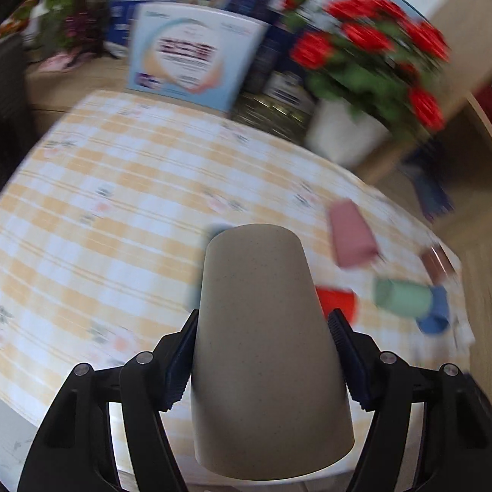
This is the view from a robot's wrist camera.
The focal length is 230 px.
- I need the length of the pink cup at pixel (352,238). Answer in millimeters. No need to be exact.
- 113 mm
- How far away from the viewer does the green cup at pixel (402,298) sit, in millimeters? No need to be exact.
- 334 mm
- From the camera, how far is the pink cup at pixel (352,238), in millimeters? No need to be exact.
- 330 mm
